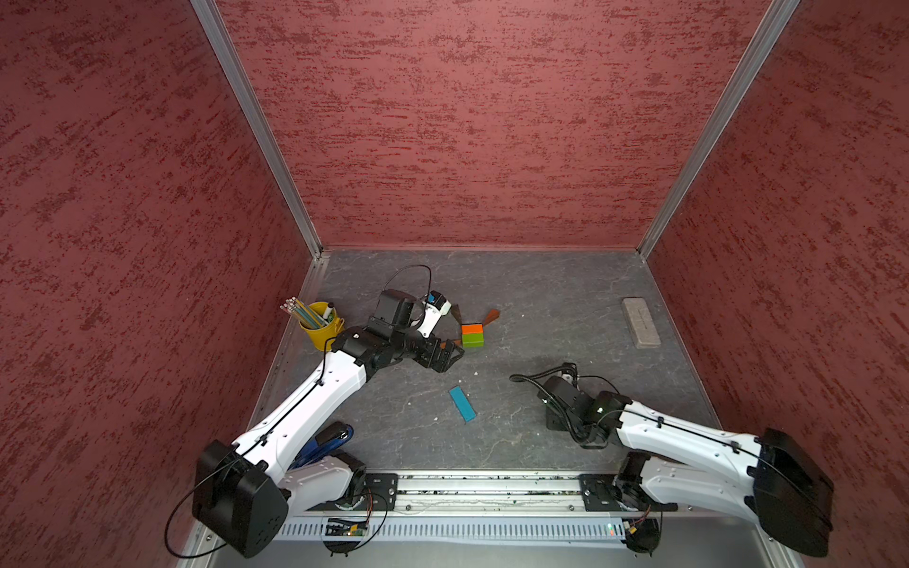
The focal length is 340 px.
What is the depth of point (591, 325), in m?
1.037
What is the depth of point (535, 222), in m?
1.164
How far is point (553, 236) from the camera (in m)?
1.221
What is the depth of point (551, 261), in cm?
120.9
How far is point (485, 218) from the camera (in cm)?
114.7
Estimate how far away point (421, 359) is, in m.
0.696
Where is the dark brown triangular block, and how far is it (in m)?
(456, 313), 1.035 m
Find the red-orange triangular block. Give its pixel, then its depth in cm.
(493, 314), 103.8 cm
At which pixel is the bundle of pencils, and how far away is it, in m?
(306, 315), 0.891 m
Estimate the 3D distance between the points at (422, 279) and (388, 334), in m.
0.563
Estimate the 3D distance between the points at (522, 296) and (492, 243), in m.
0.250
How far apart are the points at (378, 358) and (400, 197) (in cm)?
66.8
